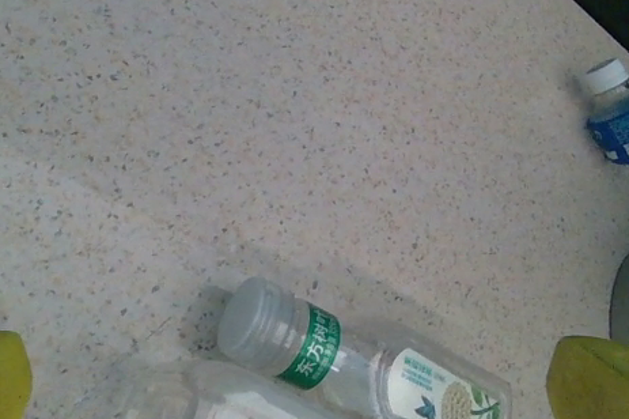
Question: Distance from the jaw tips to the bottle near (390,378) along the approach axis? I need it in cm. Answer in a sentence.
Answer: The approach-axis offset between the TCP and the bottle near (390,378) is 11.1 centimeters.

Question: What direction, left or right, puts the gripper in line with the bottle near (390,378)? Answer in a sentence.
Answer: To grasp the bottle near (390,378), the jaws have to slide right.

Question: Going by the picture from the wrist, should the gripper shift up or shift down to point at the bottle near (390,378)? Answer in a sentence.
Answer: For pointing at the bottle near (390,378), the required shift in the wrist image is down.

